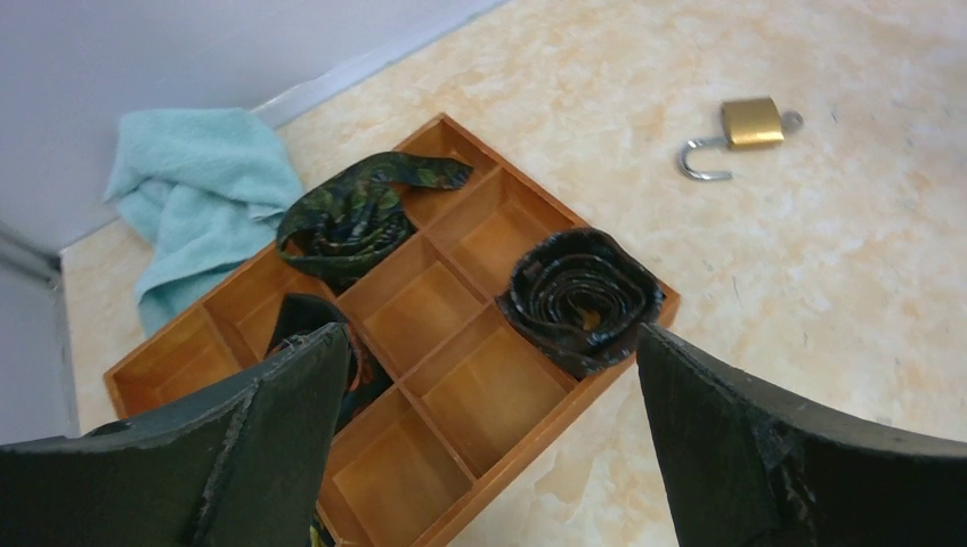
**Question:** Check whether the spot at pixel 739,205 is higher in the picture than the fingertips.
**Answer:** Yes.

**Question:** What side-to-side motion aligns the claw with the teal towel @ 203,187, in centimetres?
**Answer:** Estimate: 26.9 centimetres to the left.

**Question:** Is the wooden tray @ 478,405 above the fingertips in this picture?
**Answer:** No.

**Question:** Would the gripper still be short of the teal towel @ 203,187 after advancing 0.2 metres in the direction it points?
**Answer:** Yes

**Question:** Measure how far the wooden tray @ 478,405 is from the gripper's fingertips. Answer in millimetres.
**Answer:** About 219 millimetres straight-line.

